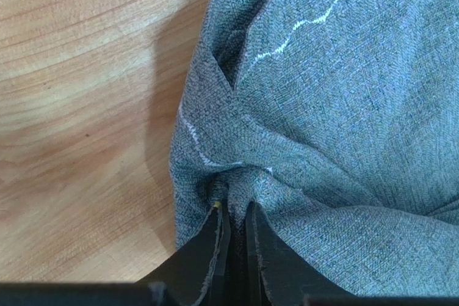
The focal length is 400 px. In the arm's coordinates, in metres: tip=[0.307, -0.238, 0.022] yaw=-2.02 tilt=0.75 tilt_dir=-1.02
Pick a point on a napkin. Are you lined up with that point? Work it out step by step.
Napkin: pixel (395, 76)
Going straight down, the gripper lands at: (223, 200)
Error right in the image ~ 0.087 m
Error up in the image ~ 0.047 m
Image right, in the arm's axes = (cos(yaw), sin(yaw)) = (cos(-2.02), sin(-2.02)) = (-0.434, -0.901)
Image up, in the arm's axes = (-sin(yaw), cos(yaw)) = (0.901, -0.434)
Move = error right * image right + error up * image up = 0.087 * (-0.434, -0.901) + 0.047 * (0.901, -0.434) = (0.005, -0.099) m
Target = tip + move = (0.307, -0.238) + (0.005, -0.099) = (0.312, -0.337) m
Length of the move = sqrt(0.005**2 + (-0.099)**2) = 0.099 m
Lined up (within 0.02 m)? 0.099 >= 0.02, so no
